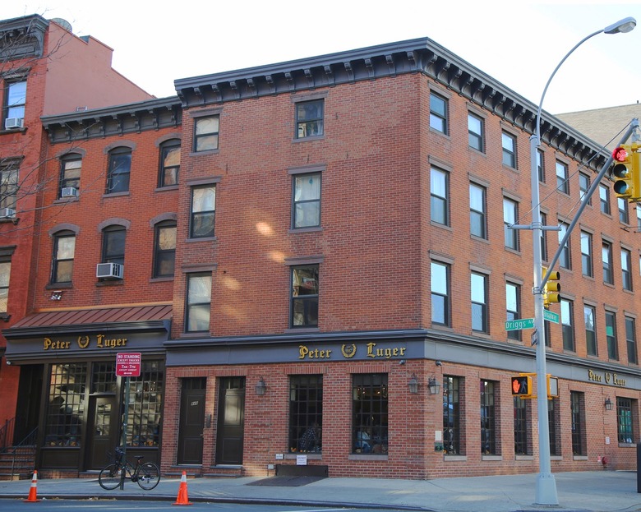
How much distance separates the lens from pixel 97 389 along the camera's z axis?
29.2m

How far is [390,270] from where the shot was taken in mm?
25391

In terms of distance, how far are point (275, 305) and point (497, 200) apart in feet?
29.0

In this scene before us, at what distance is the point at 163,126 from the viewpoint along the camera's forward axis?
3105cm

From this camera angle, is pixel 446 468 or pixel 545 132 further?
pixel 545 132

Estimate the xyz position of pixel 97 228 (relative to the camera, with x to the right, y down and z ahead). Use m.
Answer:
(-8.24, -1.03, 31.39)

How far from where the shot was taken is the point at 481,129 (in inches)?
1166

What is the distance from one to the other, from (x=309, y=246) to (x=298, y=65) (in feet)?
19.5

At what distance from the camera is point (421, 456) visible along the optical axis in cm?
2383

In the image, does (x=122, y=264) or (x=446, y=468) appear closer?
(x=446, y=468)

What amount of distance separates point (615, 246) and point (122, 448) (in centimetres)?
2455

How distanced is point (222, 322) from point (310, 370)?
3.61m

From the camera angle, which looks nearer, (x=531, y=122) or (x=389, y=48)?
(x=389, y=48)

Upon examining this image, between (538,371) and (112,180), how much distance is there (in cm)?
1887

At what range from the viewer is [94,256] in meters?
31.2

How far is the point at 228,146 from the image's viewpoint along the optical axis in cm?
2873

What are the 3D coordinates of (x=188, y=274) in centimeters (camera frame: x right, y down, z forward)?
(-444, 61, 2859)

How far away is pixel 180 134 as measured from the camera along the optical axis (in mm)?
30594

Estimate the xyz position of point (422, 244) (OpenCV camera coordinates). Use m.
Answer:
(3.04, -0.34, 25.23)

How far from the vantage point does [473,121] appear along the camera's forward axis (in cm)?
2930

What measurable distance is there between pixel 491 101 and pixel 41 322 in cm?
1775
